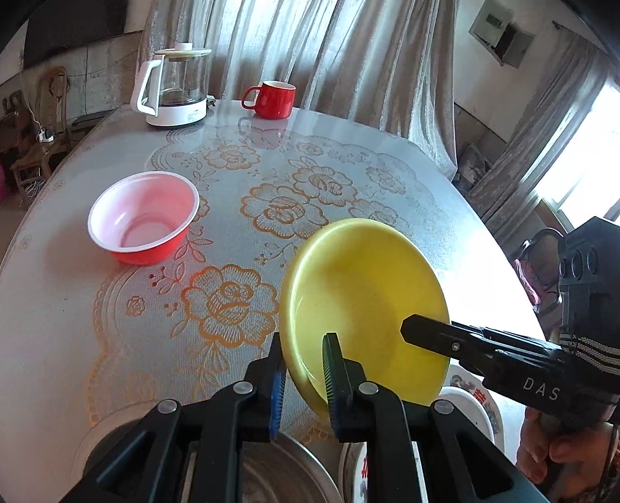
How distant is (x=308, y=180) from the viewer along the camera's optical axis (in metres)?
0.383

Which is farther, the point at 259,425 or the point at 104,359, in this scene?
the point at 104,359

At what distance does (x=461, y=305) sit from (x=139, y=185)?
0.447 m

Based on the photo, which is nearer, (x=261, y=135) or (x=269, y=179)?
(x=269, y=179)

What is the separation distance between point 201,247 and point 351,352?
186 millimetres

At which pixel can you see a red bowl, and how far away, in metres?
(143, 217), 0.234 metres

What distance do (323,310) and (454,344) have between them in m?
0.081

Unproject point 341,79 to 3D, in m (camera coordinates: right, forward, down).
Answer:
(0.221, 1.386, -1.175)

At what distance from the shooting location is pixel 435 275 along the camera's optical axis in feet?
0.490

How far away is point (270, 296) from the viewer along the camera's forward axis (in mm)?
234

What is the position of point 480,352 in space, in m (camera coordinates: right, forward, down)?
(0.086, 0.095, 0.048)

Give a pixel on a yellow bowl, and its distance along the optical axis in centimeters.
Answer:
(366, 304), 15.9 centimeters

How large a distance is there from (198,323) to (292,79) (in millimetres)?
1703

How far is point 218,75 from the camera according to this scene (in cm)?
123.2

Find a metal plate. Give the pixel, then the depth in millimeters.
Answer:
(281, 482), 117 millimeters

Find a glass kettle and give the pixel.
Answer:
[176, 88]

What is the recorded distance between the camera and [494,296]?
363 mm

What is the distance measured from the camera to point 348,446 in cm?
13.5

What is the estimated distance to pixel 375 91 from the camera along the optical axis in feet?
4.588

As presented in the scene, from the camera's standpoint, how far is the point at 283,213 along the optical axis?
0.316 meters

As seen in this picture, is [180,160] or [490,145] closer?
[180,160]

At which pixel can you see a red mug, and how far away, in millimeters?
(274, 99), 485 millimeters
